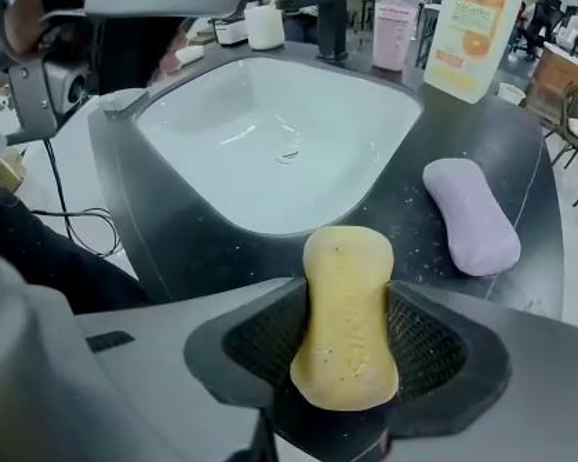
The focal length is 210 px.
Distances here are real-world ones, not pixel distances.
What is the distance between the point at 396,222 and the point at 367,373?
0.326 feet

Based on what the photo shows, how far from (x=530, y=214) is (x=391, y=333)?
0.545 ft

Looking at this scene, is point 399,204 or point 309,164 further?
point 309,164

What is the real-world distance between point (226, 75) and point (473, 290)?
55.0cm

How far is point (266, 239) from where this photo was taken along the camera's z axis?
0.16 meters

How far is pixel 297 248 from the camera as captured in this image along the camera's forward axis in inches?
5.90

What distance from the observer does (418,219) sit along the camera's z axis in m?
0.14

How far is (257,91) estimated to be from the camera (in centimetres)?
42.3

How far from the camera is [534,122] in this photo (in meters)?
0.14

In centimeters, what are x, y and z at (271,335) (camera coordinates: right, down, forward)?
(-0.9, 4.5, 9.3)

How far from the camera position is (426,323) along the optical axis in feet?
0.23

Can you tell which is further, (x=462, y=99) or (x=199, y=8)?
(x=462, y=99)

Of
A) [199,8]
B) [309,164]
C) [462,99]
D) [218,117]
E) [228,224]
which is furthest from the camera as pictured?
[218,117]

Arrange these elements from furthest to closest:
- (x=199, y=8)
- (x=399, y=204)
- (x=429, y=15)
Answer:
(x=429, y=15)
(x=399, y=204)
(x=199, y=8)

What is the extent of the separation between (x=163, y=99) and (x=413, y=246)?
1.560 ft

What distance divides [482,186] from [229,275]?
0.18 m

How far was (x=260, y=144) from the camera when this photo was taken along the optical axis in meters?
0.40

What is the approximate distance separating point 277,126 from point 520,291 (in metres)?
0.46

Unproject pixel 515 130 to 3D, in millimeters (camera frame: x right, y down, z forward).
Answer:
(288, -116, 146)

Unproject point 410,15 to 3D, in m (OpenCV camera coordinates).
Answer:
(0.158, -0.307, 0.163)

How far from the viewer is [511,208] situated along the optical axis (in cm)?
11.6

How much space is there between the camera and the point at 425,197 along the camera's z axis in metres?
0.14

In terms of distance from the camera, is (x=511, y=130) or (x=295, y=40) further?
(x=295, y=40)
